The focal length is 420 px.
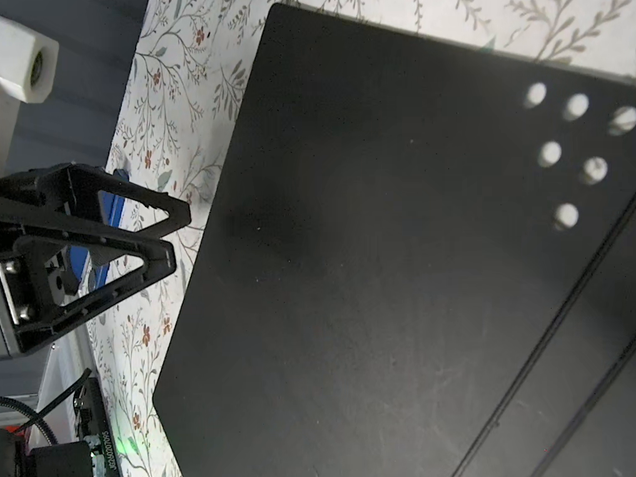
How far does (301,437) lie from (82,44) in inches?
19.65

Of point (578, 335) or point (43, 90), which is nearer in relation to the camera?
point (578, 335)

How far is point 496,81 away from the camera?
0.533ft

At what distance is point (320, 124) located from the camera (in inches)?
9.33

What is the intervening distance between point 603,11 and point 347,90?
0.113 metres

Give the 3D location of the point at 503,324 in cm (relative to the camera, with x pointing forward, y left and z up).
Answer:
(14.6, -6.6, -2.9)

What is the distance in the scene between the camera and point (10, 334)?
7.29 inches

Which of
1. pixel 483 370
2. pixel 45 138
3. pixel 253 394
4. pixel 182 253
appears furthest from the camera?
pixel 45 138

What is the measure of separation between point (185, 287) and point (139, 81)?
0.248 m

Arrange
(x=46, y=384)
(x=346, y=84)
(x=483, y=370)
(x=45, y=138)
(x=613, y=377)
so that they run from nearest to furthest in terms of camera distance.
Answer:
(x=613, y=377) → (x=483, y=370) → (x=346, y=84) → (x=45, y=138) → (x=46, y=384)

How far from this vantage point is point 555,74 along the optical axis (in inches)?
5.78

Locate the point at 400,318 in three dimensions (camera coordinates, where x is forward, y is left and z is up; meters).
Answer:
(0.179, -0.035, -0.033)

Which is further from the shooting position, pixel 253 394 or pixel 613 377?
pixel 253 394

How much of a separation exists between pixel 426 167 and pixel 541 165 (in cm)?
4.7

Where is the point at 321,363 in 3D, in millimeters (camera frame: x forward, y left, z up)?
(211, -1, -61)

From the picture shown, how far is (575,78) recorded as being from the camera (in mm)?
142

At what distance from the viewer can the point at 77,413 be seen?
1.577 feet

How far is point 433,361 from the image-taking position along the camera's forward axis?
0.165m

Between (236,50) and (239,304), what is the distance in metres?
0.172

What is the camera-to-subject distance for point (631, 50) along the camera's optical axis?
133 millimetres

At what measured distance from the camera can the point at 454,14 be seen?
18.3 cm

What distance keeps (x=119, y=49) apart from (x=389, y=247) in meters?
0.487

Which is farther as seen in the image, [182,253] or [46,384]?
[46,384]
